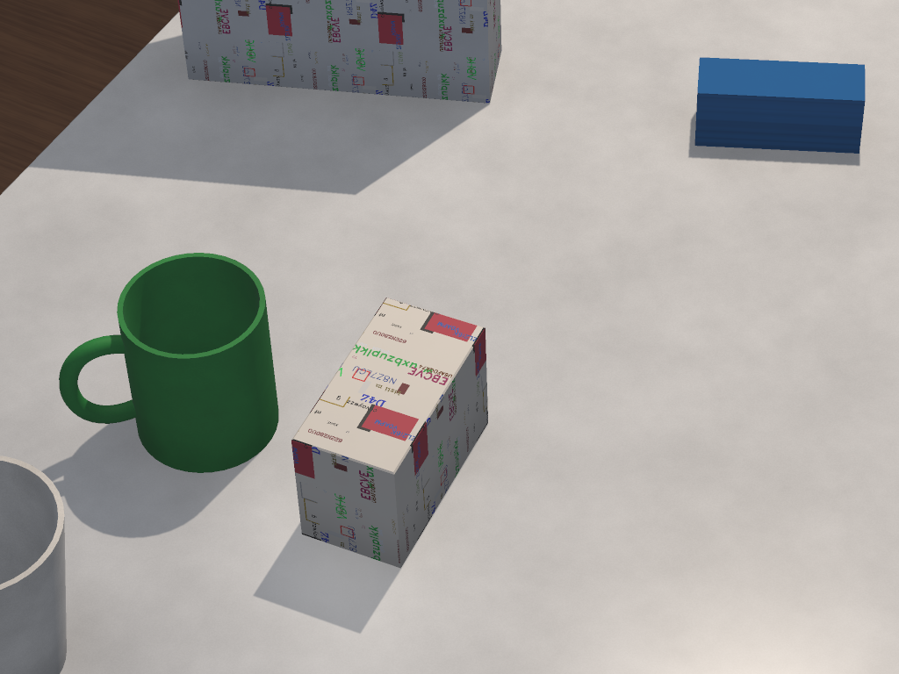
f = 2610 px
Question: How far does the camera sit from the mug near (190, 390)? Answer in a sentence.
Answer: The distance between the camera and the mug near (190, 390) comes out to 1.35 m.

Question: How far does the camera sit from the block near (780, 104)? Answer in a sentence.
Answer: The distance between the camera and the block near (780, 104) comes out to 1.54 m.

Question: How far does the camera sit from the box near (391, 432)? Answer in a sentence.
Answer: The distance between the camera and the box near (391, 432) comes out to 1.31 m.

